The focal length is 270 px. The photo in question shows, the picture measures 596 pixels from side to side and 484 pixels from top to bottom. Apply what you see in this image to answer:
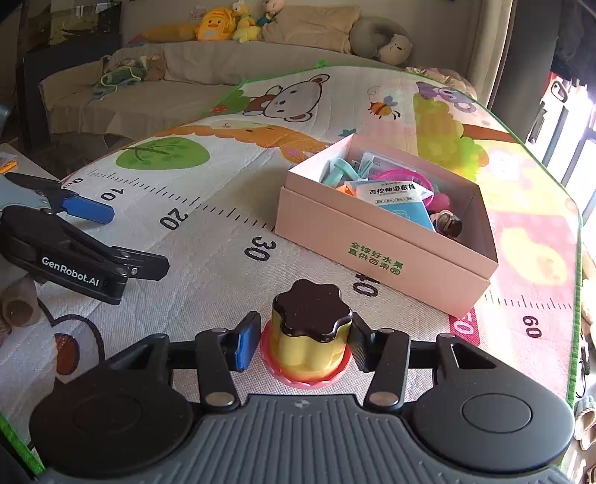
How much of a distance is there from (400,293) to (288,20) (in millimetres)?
1480

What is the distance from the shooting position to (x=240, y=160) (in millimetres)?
388

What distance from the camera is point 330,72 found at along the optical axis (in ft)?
2.240

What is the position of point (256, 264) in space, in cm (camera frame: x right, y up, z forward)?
(-3.9, -1.2, 23.6)

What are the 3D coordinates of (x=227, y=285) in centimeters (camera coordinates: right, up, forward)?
(-5.9, -2.7, 21.3)

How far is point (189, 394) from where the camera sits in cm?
13.4

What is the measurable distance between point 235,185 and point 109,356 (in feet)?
0.811

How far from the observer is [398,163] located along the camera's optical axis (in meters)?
0.356

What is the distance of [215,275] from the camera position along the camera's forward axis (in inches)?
8.57

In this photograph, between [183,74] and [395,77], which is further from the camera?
[183,74]

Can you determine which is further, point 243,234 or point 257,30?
point 257,30

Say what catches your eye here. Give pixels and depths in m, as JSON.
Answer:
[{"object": "sofa", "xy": [148, 93], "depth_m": 1.058}, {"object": "open cardboard box", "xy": [372, 245], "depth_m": 0.225}, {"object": "toy pudding cup", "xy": [310, 335], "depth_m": 0.106}, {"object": "play mat", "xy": [209, 238], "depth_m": 0.250}, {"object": "wet-wipe packet", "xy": [400, 194], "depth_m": 0.248}]

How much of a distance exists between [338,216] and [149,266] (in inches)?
6.00

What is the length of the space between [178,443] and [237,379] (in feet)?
0.402

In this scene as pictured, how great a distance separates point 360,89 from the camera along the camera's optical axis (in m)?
0.605

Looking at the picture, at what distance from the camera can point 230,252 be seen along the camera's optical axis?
0.242m

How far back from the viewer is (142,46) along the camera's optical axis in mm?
1306

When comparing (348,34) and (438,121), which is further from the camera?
(348,34)
